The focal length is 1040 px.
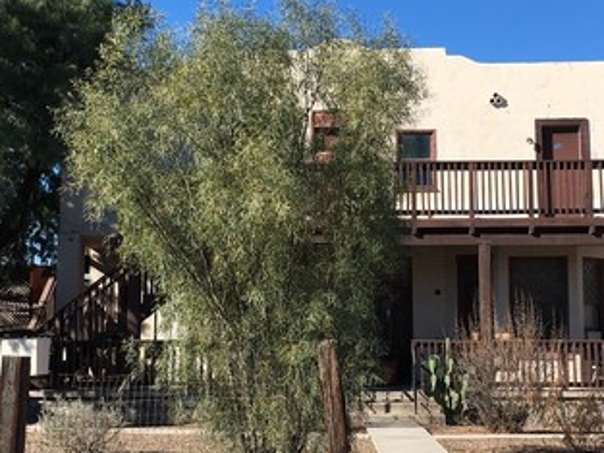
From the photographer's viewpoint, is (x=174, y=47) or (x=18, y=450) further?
(x=174, y=47)

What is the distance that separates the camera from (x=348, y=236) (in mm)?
10865

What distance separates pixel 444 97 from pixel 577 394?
7.31m

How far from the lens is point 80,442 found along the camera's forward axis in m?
13.2

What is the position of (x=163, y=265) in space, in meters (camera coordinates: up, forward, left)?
(-0.40, 10.76, 1.44)

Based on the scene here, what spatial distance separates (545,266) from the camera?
69.7 feet

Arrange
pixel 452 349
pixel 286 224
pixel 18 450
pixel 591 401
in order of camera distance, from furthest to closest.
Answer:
pixel 452 349 → pixel 591 401 → pixel 286 224 → pixel 18 450

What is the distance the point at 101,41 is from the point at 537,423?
11.1 m

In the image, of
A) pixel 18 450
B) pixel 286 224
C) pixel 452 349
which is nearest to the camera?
pixel 18 450

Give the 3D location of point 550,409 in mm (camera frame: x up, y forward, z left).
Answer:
(-2714, 15444, -3689)

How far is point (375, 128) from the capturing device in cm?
1083

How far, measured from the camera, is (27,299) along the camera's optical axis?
37.9m

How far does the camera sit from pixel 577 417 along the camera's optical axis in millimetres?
14513

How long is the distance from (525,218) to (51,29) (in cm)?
1010

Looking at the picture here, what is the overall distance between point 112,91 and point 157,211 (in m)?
1.48

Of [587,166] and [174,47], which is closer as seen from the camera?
[174,47]

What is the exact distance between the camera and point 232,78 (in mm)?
10504

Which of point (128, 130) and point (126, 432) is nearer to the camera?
point (128, 130)

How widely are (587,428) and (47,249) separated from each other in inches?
539

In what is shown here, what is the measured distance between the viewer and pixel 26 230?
23147 mm

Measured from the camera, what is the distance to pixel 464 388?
16.3m

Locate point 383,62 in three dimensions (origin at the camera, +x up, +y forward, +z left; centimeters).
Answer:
(173, 1090, -85)

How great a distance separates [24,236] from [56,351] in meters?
5.25
